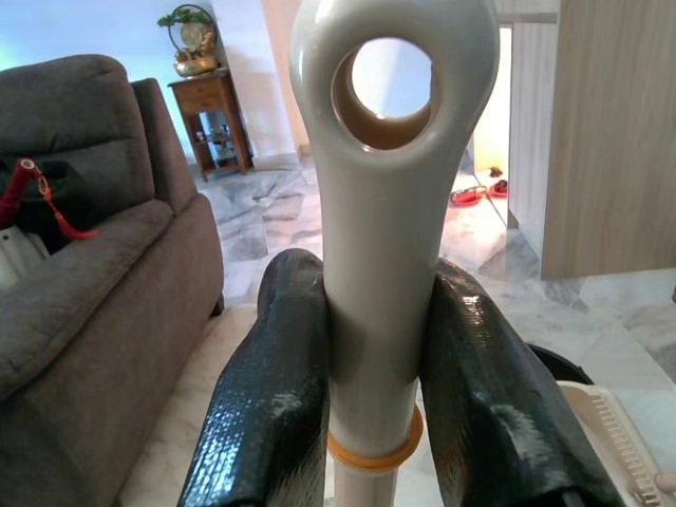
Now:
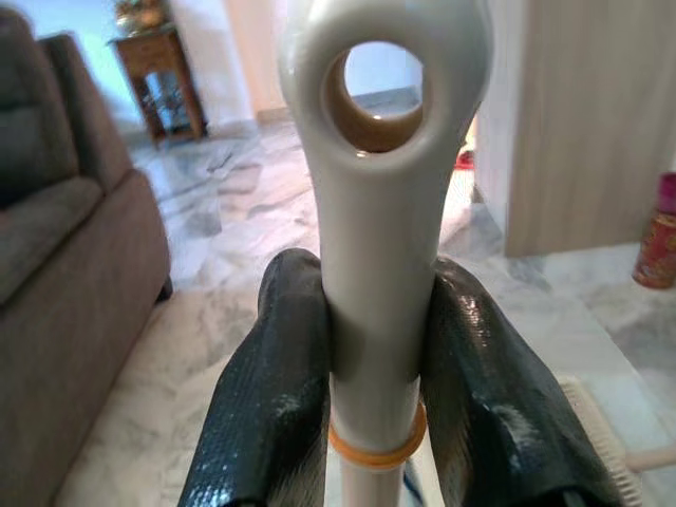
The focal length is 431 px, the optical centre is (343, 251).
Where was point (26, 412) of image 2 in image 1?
[108, 403]
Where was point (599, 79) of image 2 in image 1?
[629, 111]
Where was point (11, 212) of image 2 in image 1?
[101, 228]
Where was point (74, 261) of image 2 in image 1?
[150, 272]
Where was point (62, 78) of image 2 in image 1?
[146, 115]
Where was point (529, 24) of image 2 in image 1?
[561, 63]
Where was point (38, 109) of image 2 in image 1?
[127, 141]
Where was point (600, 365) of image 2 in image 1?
[640, 382]
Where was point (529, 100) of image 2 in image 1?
[562, 131]
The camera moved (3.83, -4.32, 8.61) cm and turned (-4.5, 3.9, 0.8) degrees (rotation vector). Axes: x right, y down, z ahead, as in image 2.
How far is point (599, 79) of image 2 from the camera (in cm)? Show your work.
Match in image 1: (629, 111)
Lens distortion: small
Without the rotation = (629, 111) rotated by (4.5, -3.9, -0.8) degrees = (594, 76)
Parallax in x = 594 - 599 = -5 px, too small to triangulate
Depth by eye: about 98.3 cm
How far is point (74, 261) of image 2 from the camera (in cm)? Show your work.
Match in image 1: (150, 272)
Lens distortion: small
Without the rotation = (150, 272) rotated by (4.5, -3.9, -0.8) degrees = (114, 241)
Parallax in x = 114 - 74 = 40 px
Pixels from centre = 114 - 343 = -229 px
Depth = (focal length * move right - pixels from centre * move ahead) / parallax = (431 * 3.83 - (-229) * 8.61) / 40 = (1650.73 - (-1971.69)) / 40 = 3622.42 / 40 = 90.6 cm
